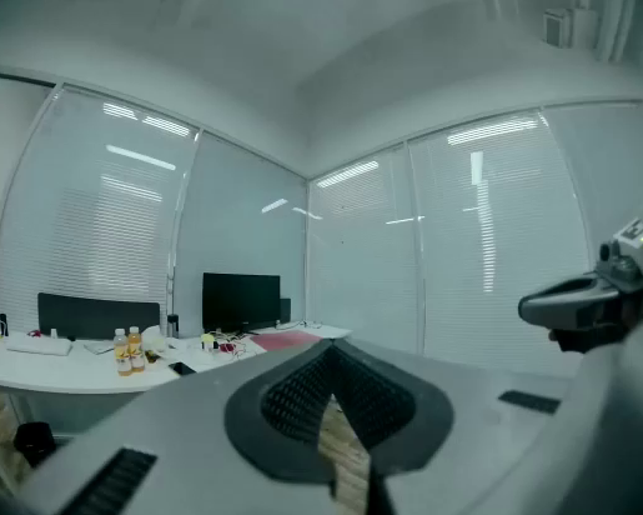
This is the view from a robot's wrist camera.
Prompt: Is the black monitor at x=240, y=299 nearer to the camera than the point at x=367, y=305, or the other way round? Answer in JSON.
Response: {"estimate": "black monitor at x=240, y=299"}

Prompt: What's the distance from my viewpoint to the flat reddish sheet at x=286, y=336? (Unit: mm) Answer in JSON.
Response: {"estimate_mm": 1409}

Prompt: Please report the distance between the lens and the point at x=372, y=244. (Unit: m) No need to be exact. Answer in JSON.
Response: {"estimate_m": 1.59}

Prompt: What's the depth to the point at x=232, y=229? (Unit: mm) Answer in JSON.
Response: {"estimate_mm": 1488}

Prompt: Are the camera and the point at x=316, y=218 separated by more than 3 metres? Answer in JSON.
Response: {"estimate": false}

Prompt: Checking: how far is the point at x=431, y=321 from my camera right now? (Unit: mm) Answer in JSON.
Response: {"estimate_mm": 1229}

